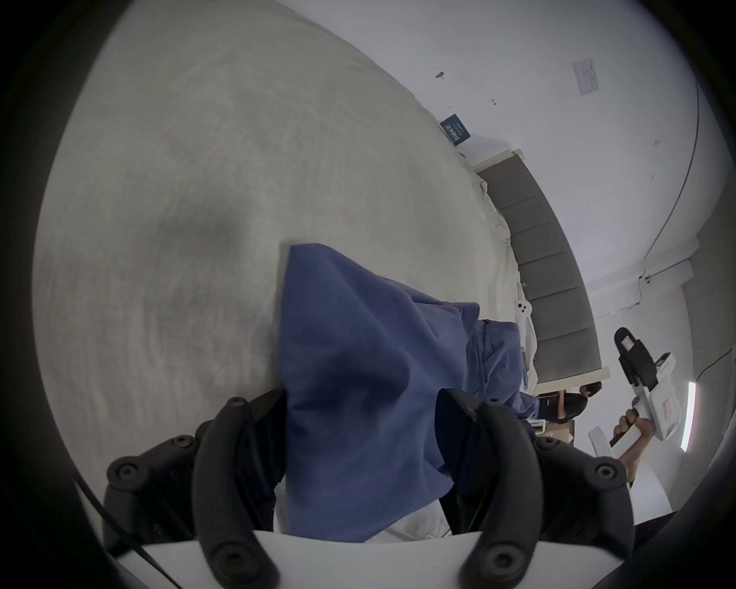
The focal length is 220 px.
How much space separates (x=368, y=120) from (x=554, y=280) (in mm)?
845

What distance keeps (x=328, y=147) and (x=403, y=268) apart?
0.442 feet

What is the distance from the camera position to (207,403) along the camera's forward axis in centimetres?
7.1

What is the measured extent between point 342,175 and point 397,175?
0.368 feet

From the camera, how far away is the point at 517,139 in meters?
0.862

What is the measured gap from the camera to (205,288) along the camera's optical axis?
8.4 centimetres

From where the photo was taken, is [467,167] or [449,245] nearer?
[449,245]

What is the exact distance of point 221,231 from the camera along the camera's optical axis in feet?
0.310

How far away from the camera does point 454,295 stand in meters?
0.287

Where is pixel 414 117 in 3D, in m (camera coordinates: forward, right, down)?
(0.461, 0.121, -0.469)

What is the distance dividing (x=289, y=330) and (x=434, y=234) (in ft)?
0.792

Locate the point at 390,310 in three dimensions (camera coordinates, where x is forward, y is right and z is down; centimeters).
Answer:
(14.5, 1.5, 1.1)

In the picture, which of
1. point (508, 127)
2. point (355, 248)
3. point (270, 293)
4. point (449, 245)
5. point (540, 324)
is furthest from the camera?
point (508, 127)

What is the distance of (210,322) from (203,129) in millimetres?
122

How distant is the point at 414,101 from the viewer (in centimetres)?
63.9

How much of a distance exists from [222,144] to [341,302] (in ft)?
0.417

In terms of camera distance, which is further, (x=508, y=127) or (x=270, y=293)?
(x=508, y=127)

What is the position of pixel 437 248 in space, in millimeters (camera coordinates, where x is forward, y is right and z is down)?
(284, 92, -61)

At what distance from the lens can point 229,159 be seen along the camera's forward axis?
0.102m

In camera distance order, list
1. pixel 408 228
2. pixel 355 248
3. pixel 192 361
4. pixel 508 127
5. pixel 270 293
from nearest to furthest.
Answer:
1. pixel 192 361
2. pixel 270 293
3. pixel 355 248
4. pixel 408 228
5. pixel 508 127

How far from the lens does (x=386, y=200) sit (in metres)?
0.219

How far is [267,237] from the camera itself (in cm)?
11.4

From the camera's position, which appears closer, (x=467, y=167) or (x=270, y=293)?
(x=270, y=293)
